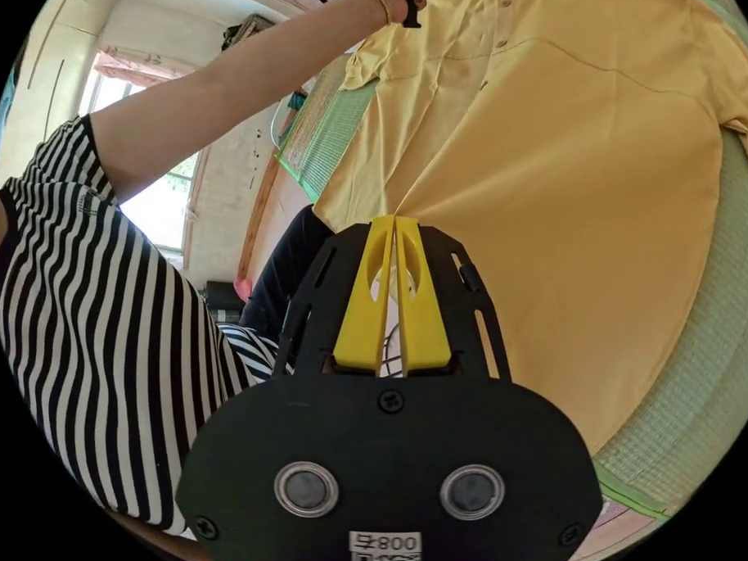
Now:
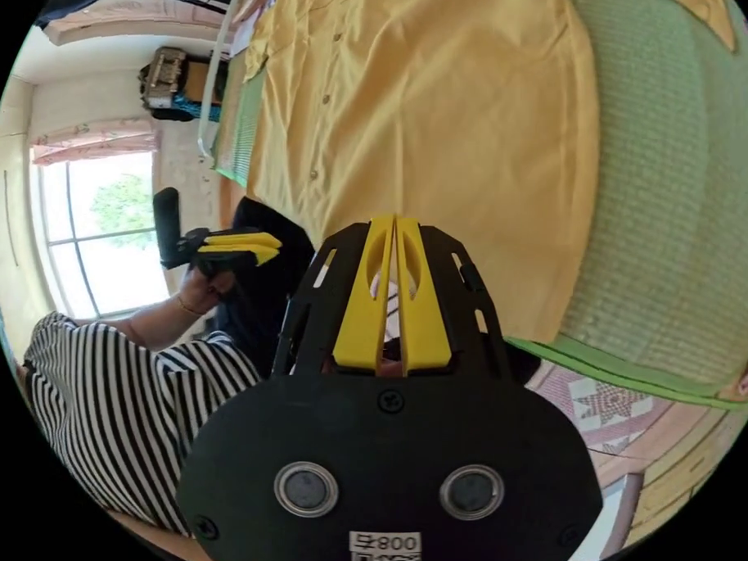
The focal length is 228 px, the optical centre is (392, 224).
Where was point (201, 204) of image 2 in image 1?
[244, 176]
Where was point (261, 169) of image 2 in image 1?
[340, 193]
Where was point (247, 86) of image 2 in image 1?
[342, 95]
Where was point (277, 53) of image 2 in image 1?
[392, 81]
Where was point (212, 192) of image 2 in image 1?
[258, 168]
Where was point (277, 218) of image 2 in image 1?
hidden
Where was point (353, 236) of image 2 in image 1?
on the gripper
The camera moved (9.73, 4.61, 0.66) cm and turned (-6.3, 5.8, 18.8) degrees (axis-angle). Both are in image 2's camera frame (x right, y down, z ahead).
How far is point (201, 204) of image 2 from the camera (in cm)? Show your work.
Same point in image 1: (244, 176)
Lens distortion: too large to triangulate
Estimated depth ≈ 211.0 cm
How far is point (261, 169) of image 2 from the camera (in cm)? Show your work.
Same point in image 1: (340, 193)
Lens distortion: too large to triangulate
Estimated depth ≈ 40.8 cm
